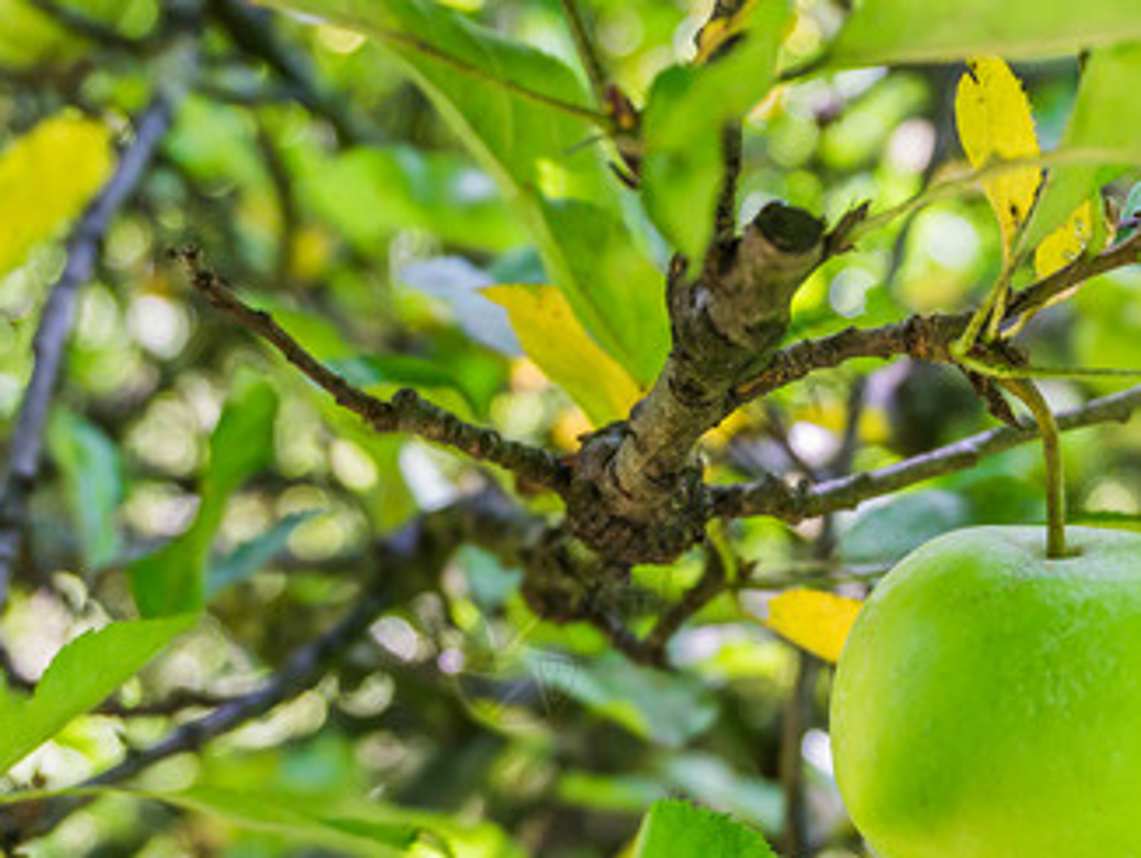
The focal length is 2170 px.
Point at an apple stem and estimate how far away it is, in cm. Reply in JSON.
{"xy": [1051, 460], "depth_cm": 37.3}
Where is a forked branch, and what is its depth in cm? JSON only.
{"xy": [372, 407], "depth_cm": 37.5}
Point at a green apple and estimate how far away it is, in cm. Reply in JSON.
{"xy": [1048, 723], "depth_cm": 33.9}
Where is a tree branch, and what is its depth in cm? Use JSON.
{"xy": [40, 411], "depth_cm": 56.6}
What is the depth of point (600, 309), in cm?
41.6
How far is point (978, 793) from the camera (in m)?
0.340
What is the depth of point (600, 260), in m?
0.411
